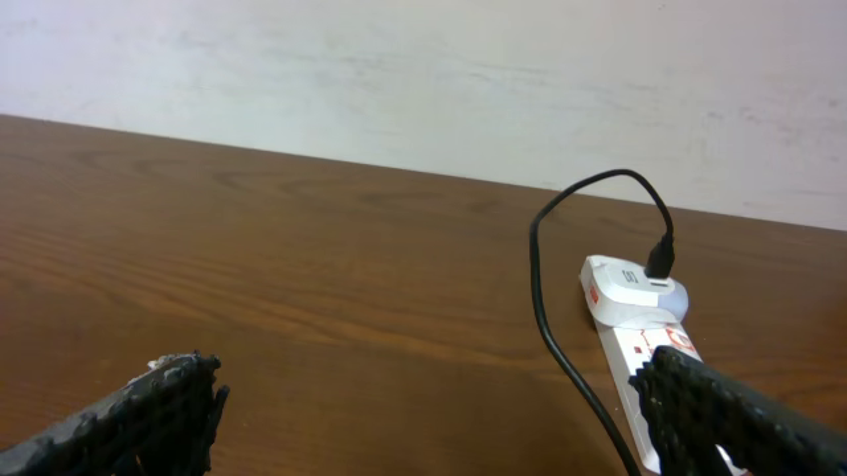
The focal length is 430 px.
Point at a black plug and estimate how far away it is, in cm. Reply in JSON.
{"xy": [659, 262], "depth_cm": 33.4}
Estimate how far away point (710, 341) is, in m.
0.361
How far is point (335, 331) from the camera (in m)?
0.338
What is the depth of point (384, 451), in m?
0.255
